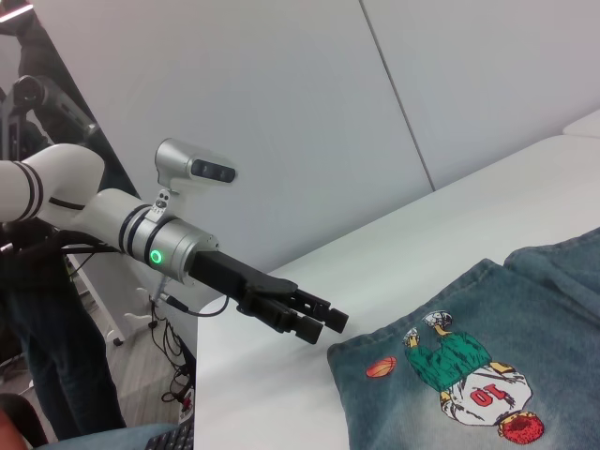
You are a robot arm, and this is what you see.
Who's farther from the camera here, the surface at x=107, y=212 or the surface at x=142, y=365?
the surface at x=142, y=365
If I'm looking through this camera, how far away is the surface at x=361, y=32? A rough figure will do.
79 cm
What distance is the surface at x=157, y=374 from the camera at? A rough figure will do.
202 cm
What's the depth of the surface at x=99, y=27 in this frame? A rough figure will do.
74 cm
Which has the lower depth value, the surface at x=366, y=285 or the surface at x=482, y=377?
the surface at x=482, y=377
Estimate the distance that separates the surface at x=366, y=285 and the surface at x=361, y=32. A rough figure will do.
36 cm
